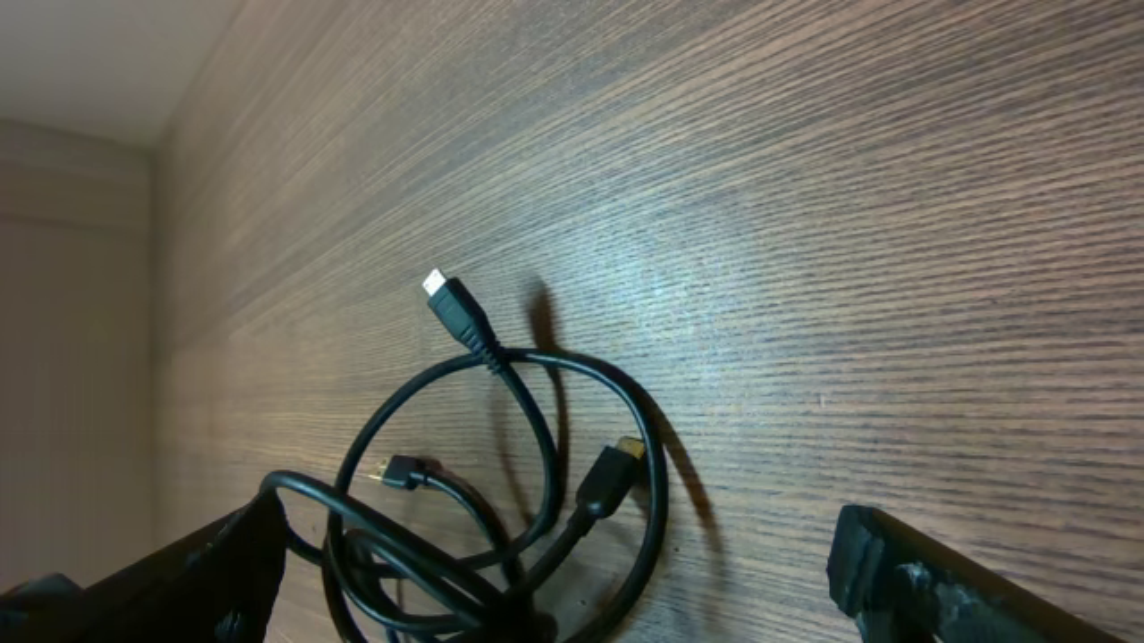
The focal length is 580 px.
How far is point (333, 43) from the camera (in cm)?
36.2
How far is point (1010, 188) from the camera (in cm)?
12.4
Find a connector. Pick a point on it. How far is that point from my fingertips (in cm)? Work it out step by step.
Where the fingertips would meet: pixel (565, 532), depth ~ 9.5 cm
Connector: pixel (610, 481), depth ~ 18.1 cm
Forward = object depth - fingertip depth = 18.1 - 9.5 = 8.6 cm
Right of the fingertips ~ 1.4 cm
Down from the fingertips ~ 1.5 cm
Straight-line distance = sqrt(forward**2 + right**2 + down**2) = sqrt(8.6**2 + 1.4**2 + 1.5**2) = 8.8 cm
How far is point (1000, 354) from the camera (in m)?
0.12
